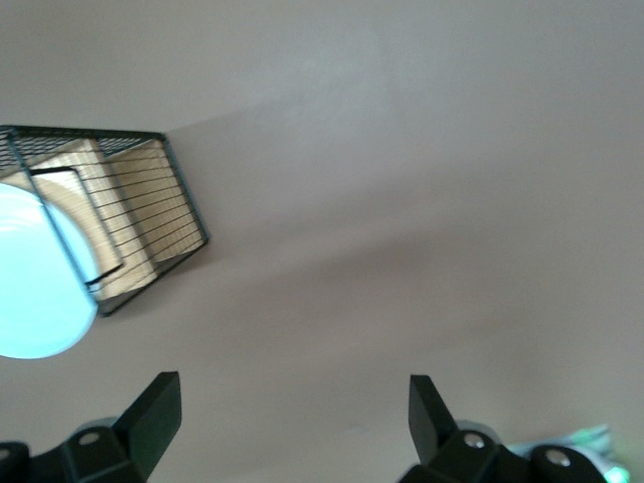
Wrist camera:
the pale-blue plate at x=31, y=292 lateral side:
left
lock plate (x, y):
no lock plate in view
